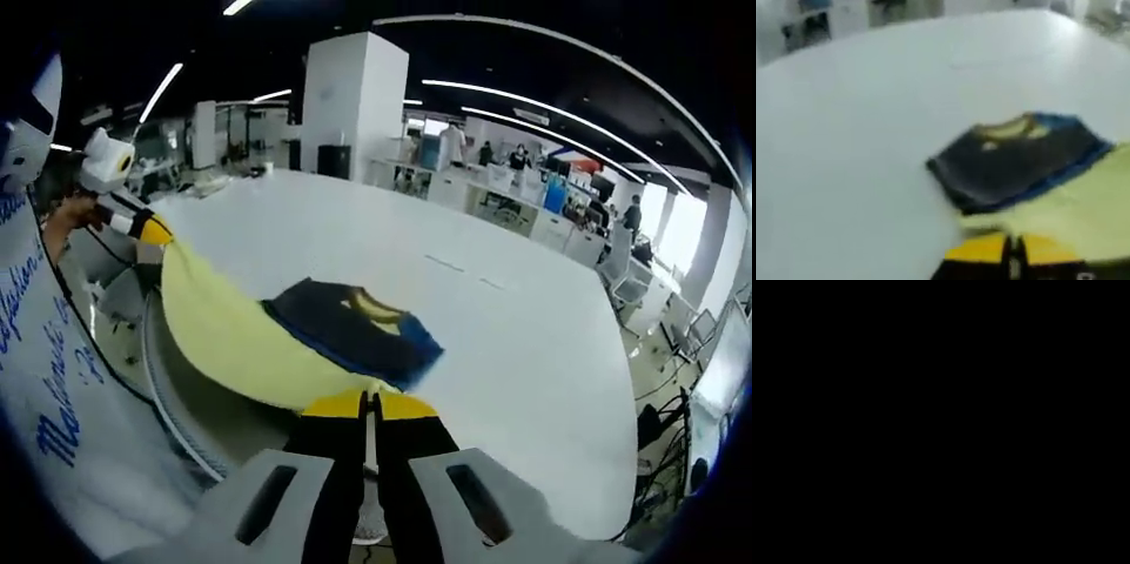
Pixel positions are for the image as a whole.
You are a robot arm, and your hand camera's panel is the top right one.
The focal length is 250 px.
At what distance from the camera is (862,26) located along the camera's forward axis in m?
2.262

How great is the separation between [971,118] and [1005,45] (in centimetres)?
44.1

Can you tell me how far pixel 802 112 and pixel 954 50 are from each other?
20.99 inches

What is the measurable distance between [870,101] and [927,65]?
22.6 centimetres

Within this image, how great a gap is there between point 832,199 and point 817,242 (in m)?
0.086

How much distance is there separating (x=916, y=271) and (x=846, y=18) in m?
2.440

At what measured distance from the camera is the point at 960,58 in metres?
0.776

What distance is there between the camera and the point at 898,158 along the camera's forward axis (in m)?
0.478

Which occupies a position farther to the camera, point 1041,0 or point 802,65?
point 1041,0

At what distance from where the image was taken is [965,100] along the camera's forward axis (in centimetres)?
60.1

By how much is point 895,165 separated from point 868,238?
15.0 centimetres

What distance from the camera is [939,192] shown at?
40.9cm

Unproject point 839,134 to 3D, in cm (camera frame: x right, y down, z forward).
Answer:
(-24.1, -1.0, 54.9)

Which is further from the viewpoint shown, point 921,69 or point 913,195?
point 921,69

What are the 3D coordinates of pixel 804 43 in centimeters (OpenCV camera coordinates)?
(-211.6, -130.8, 308.9)

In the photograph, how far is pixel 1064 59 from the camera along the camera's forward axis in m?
0.735

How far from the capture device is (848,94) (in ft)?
2.230

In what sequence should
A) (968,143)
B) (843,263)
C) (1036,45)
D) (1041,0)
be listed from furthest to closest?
(1041,0), (1036,45), (968,143), (843,263)

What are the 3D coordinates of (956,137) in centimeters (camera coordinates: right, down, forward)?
(2.6, -0.6, 50.6)

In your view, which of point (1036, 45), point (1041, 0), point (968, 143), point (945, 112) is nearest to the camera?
point (968, 143)

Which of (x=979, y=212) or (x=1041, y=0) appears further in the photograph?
(x=1041, y=0)

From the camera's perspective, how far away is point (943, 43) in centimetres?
89.7

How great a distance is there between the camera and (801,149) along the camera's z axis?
52.4 centimetres
